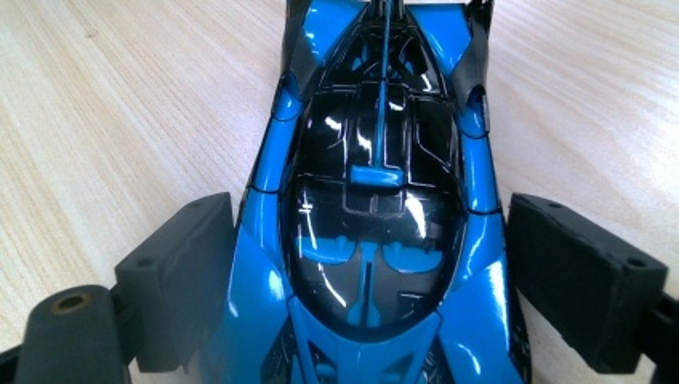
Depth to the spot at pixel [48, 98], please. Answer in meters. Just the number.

0.135

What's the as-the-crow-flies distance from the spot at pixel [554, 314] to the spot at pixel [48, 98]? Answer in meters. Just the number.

0.181

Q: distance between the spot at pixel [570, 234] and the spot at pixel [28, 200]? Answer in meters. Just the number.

0.153

